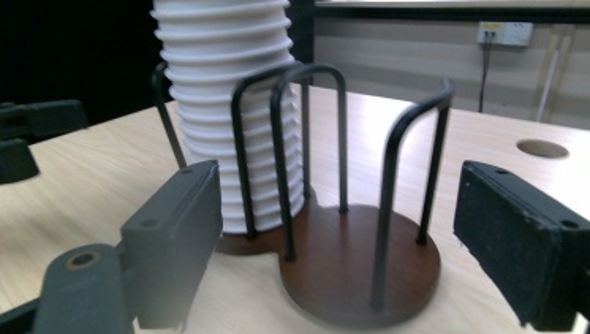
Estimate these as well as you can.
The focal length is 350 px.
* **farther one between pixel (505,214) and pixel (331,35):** Pixel (331,35).
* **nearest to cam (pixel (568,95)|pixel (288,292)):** Pixel (288,292).
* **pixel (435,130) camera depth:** 19.3 cm.
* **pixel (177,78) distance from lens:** 21.4 cm.
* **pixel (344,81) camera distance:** 22.9 cm.
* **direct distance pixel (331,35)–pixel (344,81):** 155.0 cm.
